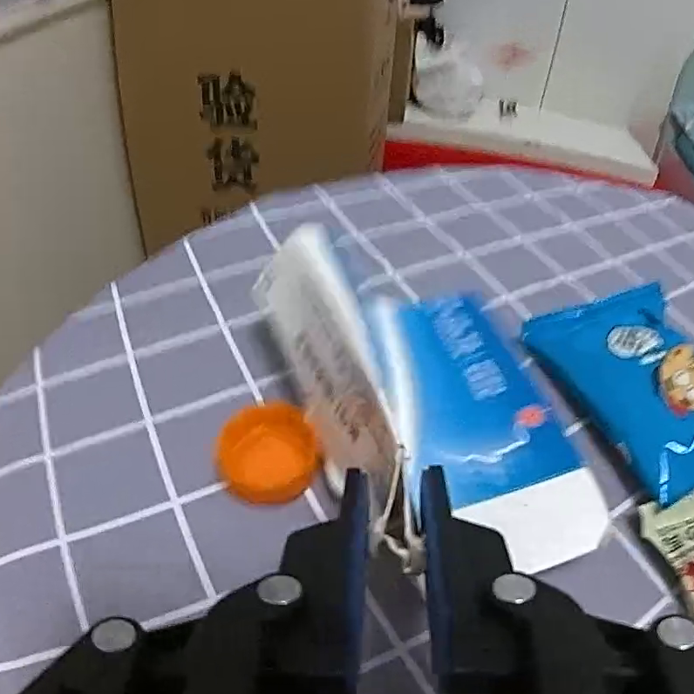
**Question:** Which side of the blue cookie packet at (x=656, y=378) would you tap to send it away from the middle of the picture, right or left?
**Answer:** Left.

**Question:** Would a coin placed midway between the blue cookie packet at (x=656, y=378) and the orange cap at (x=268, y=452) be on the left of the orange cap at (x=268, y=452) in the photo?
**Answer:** No.

